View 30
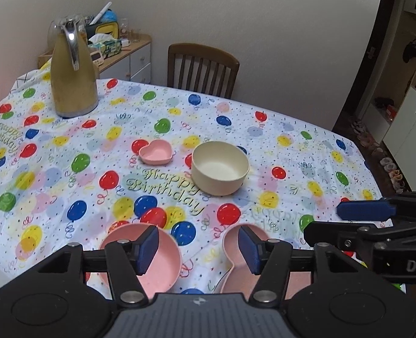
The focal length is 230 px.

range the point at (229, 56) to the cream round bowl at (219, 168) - 33.3 inches
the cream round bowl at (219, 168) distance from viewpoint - 18.9 inches
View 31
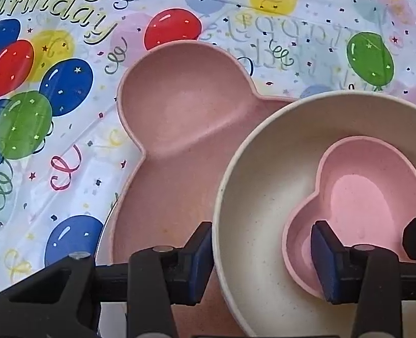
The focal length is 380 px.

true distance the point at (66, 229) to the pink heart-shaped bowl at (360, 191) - 6.8 inches
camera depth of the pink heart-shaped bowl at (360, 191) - 6.3 inches
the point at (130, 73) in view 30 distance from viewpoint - 40.7 inches
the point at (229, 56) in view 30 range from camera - 42.7 inches
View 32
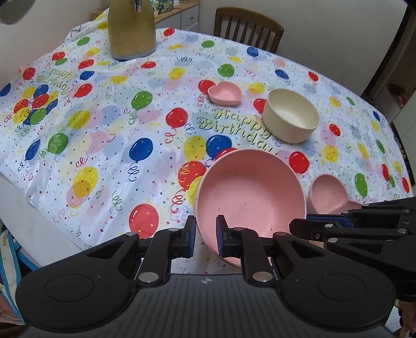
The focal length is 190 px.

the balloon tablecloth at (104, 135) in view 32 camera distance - 12.0 inches
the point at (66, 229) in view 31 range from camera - 8.9 inches
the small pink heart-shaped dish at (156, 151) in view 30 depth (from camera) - 19.2 inches
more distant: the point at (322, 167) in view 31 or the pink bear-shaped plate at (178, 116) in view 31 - the pink bear-shaped plate at (178, 116) in view 31
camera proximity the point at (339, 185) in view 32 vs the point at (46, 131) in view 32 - the point at (339, 185) in view 32
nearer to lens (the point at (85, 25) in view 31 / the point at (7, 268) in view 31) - the point at (7, 268) in view 31
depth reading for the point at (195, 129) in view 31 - 8.2 inches
